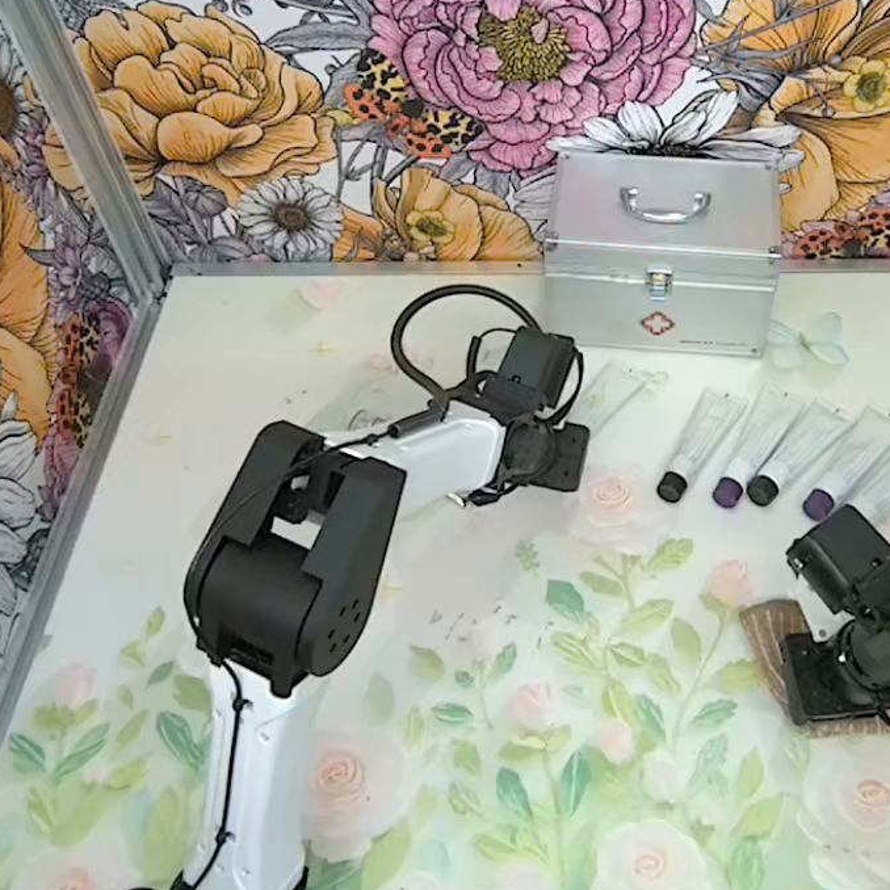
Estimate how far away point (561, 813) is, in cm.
83.2
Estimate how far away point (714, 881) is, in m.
0.797
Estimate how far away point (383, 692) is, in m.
0.897
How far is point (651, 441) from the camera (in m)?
1.073
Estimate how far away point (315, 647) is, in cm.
55.4
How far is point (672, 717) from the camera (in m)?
0.886
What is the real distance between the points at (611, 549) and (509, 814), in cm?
26.3
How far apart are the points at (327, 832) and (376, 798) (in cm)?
4.5
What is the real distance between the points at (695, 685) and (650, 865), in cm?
15.6
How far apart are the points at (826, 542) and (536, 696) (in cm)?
33.1
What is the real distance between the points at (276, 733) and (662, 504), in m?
0.513
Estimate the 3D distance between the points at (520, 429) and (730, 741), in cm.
34.1
